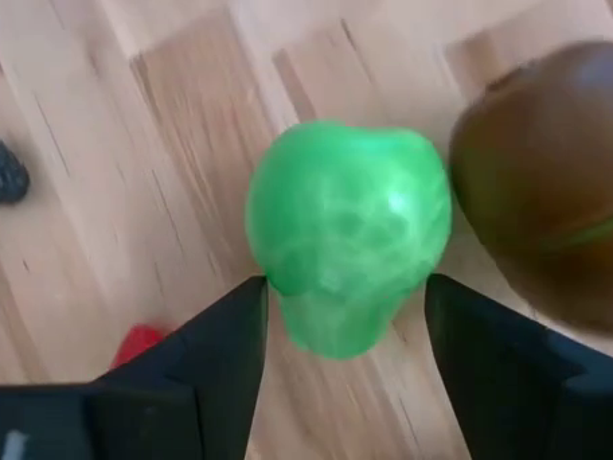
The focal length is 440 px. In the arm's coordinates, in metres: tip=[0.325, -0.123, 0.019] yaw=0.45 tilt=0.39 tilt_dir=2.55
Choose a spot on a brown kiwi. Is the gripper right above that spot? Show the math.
Brown kiwi: at (592, 183)
Spot straight below the gripper: (352, 294)
Offset right in the picture ≈ 0.046 m
Offset up in the picture ≈ 0.026 m
Picture right, in the arm's axes = (cos(yaw), sin(yaw)) = (cos(0.45), sin(0.45)) = (0.900, 0.435)
Picture up, in the arm's axes = (-sin(yaw), cos(yaw)) = (-0.435, 0.900)
Move = offset right × picture right + offset up × picture up = 0.046 × (0.900, 0.435) + 0.026 × (-0.435, 0.900) = (0.030, 0.043) m
Goal = tip + move = (0.325, -0.123) + (0.030, 0.043) = (0.355, -0.080) m
Distance to move = √(0.030² + 0.043²) = 0.052 m
Lined up (within 0.02 m)? 0.052 ≥ 0.02, so no
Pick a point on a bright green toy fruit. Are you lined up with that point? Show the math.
Bright green toy fruit: at (350, 232)
Spot straight below the gripper: (352, 294)
Offset right in the picture ≈ 0.000 m
Offset up in the picture ≈ 0.016 m
Picture right, in the arm's axes = (cos(yaw), sin(yaw)) = (cos(0.45), sin(0.45)) = (0.900, 0.435)
Picture up, in the arm's axes = (-sin(yaw), cos(yaw)) = (-0.435, 0.900)
Move = offset right × picture right + offset up × picture up = 0.000 × (0.900, 0.435) + 0.016 × (-0.435, 0.900) = (-0.007, 0.014) m
Goal = tip + move = (0.325, -0.123) + (-0.007, 0.014) = (0.318, -0.109) m
Distance to move = √((-0.007)² + 0.014²) = 0.016 m
Lined up (within 0.02 m)? 0.016 < 0.02, so yes
